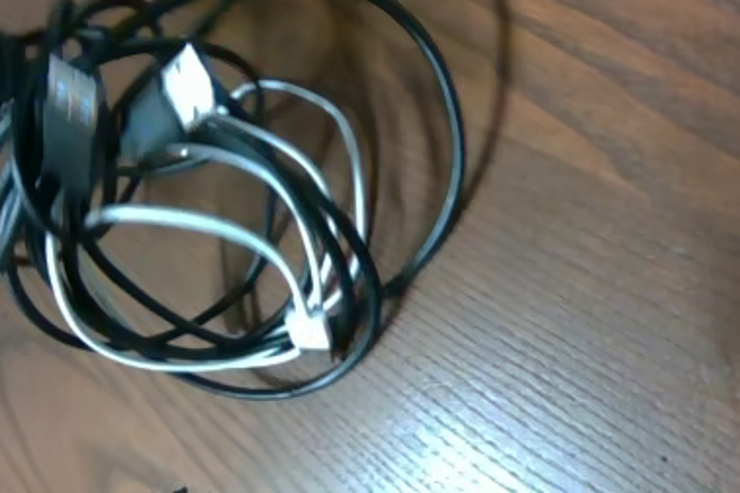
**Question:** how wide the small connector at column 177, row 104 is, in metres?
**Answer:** 0.017 metres.

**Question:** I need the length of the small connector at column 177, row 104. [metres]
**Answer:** 0.035 metres.

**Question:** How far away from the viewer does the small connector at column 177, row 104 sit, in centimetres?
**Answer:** 18.2 centimetres.

